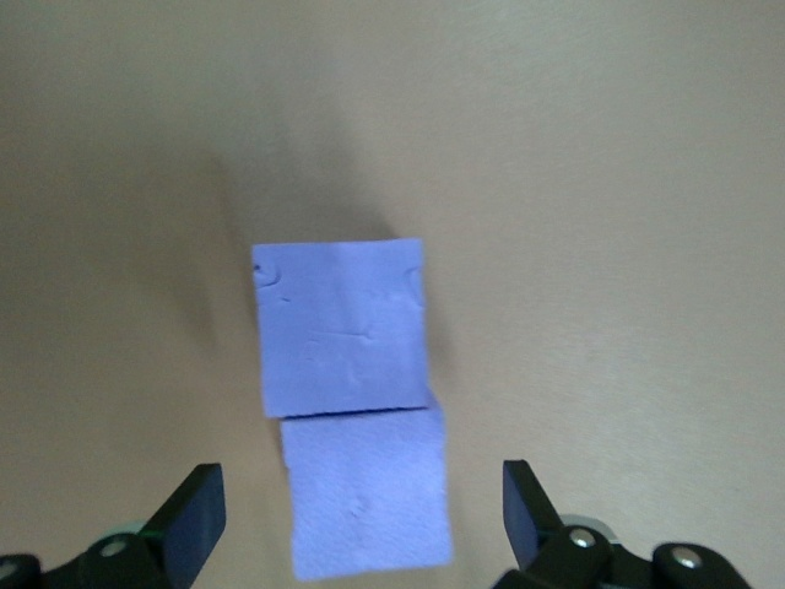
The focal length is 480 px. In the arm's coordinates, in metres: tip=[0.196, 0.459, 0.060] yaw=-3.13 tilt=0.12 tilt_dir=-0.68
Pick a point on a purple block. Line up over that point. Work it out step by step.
Purple block: at (366, 471)
Spot straight below the gripper: (366, 463)
Gap right in the image ≈ 0.000 m
Gap up in the image ≈ -0.003 m
Image right, in the arm's axes = (cos(yaw), sin(yaw)) = (cos(-3.13), sin(-3.13)) = (-1.000, -0.012)
Image up, in the arm's axes = (-sin(yaw), cos(yaw)) = (0.012, -1.000)
Move = gap right · image right + gap up · image up = 0.000 · (-1.000, -0.012) + (-0.003) · (0.012, -1.000) = (0.000, 0.003) m
New position = tip + move = (0.196, 0.459) + (0.000, 0.003) = (0.196, 0.462) m
Distance to move = √(0.000² + 0.003²) = 0.003 m
Lined up already (within 0.02 m)? 0.003 < 0.02, so yes
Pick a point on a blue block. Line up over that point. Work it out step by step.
Blue block: at (341, 306)
Spot straight below the gripper: (366, 463)
Gap right in the image ≈ -0.008 m
Gap up in the image ≈ 0.056 m
Image right, in the arm's axes = (cos(yaw), sin(yaw)) = (cos(-3.13), sin(-3.13)) = (-1.000, -0.012)
Image up, in the arm's axes = (-sin(yaw), cos(yaw)) = (0.012, -1.000)
Move = gap right · image right + gap up · image up = -0.008 · (-1.000, -0.012) + 0.056 · (0.012, -1.000) = (0.009, -0.056) m
New position = tip + move = (0.196, 0.459) + (0.009, -0.056) = (0.205, 0.403) m
Distance to move = √(0.009² + (-0.056)²) = 0.057 m
Lined up already (within 0.02 m)? 0.057 ≥ 0.02, so no
